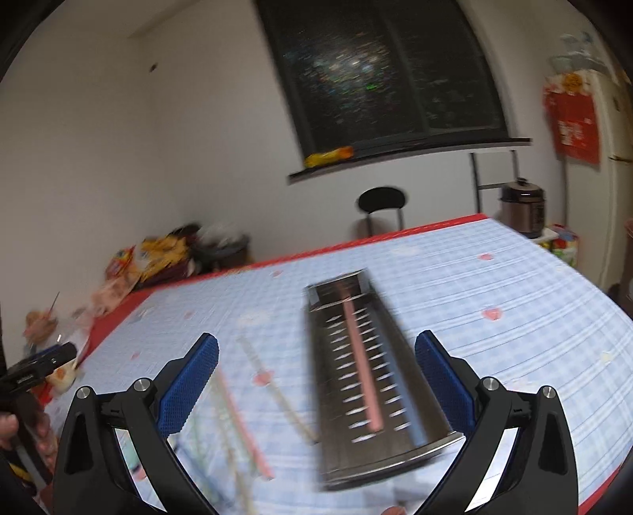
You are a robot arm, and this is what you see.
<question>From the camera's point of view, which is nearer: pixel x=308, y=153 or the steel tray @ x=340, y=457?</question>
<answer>That would be the steel tray @ x=340, y=457.</answer>
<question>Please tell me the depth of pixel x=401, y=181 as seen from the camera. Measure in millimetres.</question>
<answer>Depth: 1199 millimetres.</answer>
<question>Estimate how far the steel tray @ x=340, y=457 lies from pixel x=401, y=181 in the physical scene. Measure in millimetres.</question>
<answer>Just about 1283 millimetres.</answer>
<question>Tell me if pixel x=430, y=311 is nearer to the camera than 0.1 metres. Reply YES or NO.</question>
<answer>NO</answer>
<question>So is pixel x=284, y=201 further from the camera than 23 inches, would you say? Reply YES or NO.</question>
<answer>YES</answer>
